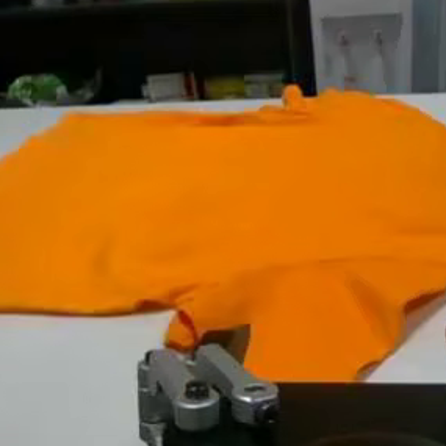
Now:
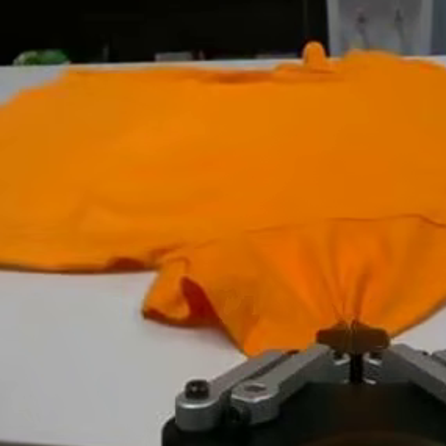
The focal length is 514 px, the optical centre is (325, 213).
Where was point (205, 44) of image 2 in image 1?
[196, 66]
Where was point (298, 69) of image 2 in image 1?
[279, 111]
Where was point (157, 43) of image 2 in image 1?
[148, 66]
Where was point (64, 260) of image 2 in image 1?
[86, 305]
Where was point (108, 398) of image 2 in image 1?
[130, 420]
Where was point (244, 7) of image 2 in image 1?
[233, 29]
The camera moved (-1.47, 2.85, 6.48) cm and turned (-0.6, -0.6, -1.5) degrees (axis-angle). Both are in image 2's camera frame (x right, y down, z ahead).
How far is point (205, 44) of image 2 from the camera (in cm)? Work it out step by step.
In image 1: (196, 66)
Lens distortion: small
Without the rotation = (196, 66) rotated by (0.6, 0.6, 1.5) degrees = (205, 57)
Disparity in y = 57 - 44 = 13 px
Pixels from centre = 57 - 213 = -156 px
Depth = (focal length * move down - pixels from centre * move ahead) / disparity = (514 * 2.85 - (-156) * 6.48) / 13 = (1464.9 - (-1010.88)) / 13 = 2475.78 / 13 = 190.4 cm
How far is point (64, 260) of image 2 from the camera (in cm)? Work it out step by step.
In image 1: (86, 305)
Lens distortion: small
Without the rotation = (86, 305) rotated by (0.6, 0.6, 1.5) degrees = (91, 293)
Disparity in y = 293 - 260 = 33 px
Pixels from centre = 293 - 213 = 80 px
Depth = (focal length * move down - pixels from centre * move ahead) / disparity = (514 * 2.85 - 80 * 6.48) / 33 = (1464.9 - 518.4) / 33 = 946.5 / 33 = 28.7 cm
